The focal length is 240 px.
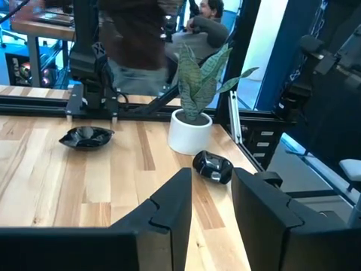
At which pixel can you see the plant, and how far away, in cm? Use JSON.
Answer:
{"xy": [197, 83], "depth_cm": 49.6}

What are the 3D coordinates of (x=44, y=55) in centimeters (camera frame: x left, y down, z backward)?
(120.6, -70.9, -220.3)

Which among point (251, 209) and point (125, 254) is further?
point (251, 209)

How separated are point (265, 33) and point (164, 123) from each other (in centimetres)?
308.0

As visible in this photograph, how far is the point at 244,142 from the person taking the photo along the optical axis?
78.0 centimetres

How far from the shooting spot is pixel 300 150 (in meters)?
2.40

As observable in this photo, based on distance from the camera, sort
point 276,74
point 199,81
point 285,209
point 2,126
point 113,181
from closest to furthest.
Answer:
point 285,209 → point 113,181 → point 199,81 → point 2,126 → point 276,74

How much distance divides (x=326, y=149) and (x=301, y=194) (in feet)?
1.85

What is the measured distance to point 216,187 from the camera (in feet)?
1.55

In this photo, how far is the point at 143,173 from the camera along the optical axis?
1.561 ft

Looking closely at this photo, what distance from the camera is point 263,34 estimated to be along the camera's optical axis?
10.604ft

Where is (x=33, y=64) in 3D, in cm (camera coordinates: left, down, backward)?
(106.5, -51.6, -180.9)

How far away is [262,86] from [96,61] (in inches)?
123.13

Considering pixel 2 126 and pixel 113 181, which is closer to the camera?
pixel 113 181

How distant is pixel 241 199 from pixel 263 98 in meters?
3.50

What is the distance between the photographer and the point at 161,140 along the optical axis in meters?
0.60

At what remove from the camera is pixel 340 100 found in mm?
1999

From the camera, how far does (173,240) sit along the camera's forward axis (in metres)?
0.06
